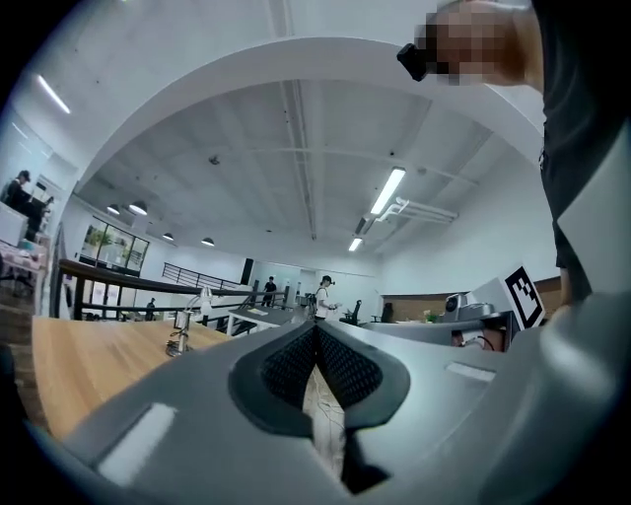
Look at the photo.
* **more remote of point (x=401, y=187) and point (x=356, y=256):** Point (x=356, y=256)
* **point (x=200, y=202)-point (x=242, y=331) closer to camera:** Point (x=242, y=331)
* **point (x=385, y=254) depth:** 5.56 m
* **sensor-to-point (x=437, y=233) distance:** 2.81 m
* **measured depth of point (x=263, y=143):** 2.34 m
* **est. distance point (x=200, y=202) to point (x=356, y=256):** 6.31 m
